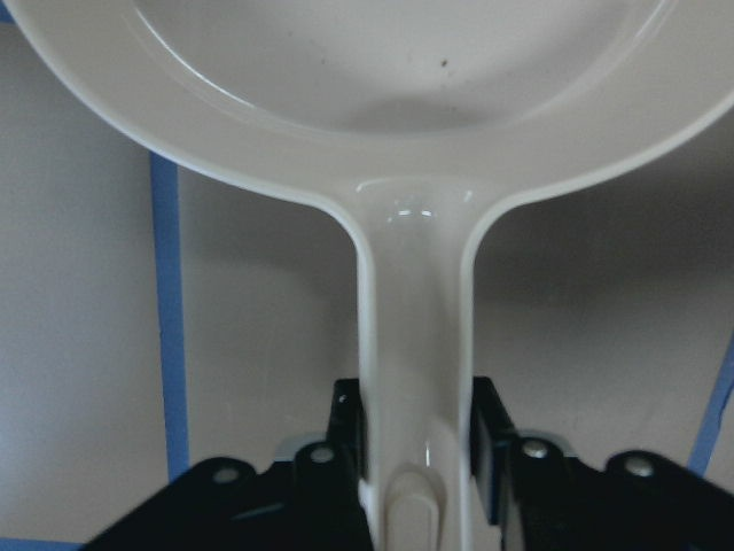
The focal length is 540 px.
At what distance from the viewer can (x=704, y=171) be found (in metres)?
0.200

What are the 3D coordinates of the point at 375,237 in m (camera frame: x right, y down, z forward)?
(0.000, -0.011, 0.153)

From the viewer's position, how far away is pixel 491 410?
0.133 m

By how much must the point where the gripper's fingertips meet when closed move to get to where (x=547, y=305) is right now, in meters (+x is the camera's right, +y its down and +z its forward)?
(0.058, -0.026, 0.058)

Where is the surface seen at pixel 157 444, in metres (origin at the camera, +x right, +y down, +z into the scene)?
(-0.097, 0.075, 0.237)

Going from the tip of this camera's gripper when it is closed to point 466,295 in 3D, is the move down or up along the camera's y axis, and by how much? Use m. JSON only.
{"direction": "up", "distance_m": 0.033}

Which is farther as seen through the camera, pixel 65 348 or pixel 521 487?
pixel 65 348

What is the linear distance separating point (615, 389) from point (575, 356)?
0.025 m

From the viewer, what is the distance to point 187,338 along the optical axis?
8.68 inches

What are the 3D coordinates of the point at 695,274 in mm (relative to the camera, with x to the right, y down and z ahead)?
(127, 0, 213)

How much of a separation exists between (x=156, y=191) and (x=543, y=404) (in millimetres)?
180

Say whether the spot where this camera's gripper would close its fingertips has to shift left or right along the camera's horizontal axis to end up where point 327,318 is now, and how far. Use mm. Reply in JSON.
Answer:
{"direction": "left", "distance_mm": 31}

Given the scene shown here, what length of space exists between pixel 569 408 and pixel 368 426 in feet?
0.393

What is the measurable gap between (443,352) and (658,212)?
113 millimetres

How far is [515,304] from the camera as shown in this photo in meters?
0.216

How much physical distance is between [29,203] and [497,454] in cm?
19.0

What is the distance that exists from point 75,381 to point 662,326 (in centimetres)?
24.6

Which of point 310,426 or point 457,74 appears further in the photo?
point 310,426

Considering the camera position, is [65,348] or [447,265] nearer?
[447,265]

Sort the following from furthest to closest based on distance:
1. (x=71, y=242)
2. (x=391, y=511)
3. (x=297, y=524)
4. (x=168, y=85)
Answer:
(x=71, y=242) > (x=168, y=85) > (x=391, y=511) > (x=297, y=524)

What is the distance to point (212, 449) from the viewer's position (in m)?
0.238

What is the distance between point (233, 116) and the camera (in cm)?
18.3

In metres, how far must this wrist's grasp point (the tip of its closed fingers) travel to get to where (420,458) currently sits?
0.015

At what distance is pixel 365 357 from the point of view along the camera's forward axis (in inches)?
6.00

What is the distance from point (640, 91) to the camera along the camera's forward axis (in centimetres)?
16.7

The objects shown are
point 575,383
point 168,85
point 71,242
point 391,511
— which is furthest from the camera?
point 575,383

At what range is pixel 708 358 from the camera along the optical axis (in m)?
0.225
